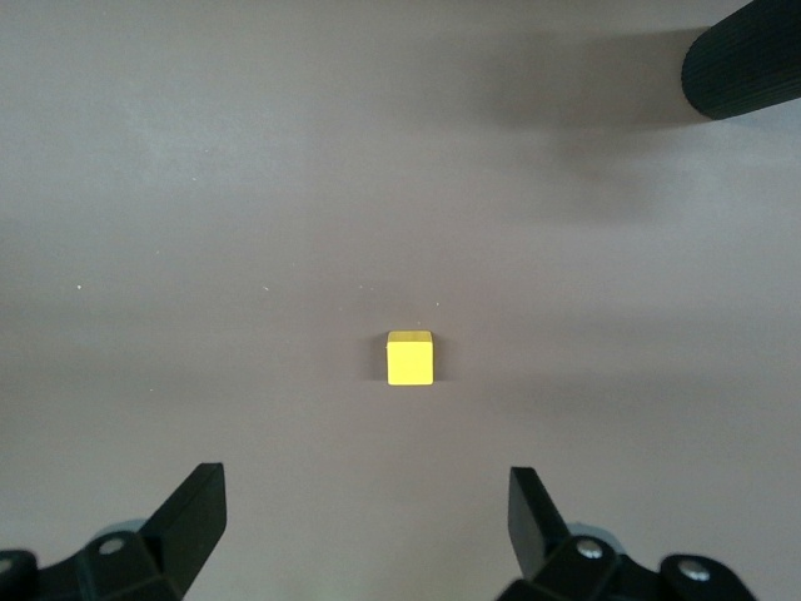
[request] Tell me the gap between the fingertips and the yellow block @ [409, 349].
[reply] 35.9 centimetres
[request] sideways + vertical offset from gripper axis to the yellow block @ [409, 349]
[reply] 2.1 centimetres right / 3.3 centimetres down
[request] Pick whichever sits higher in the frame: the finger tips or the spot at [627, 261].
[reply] the spot at [627, 261]
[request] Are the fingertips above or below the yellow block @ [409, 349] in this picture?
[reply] below
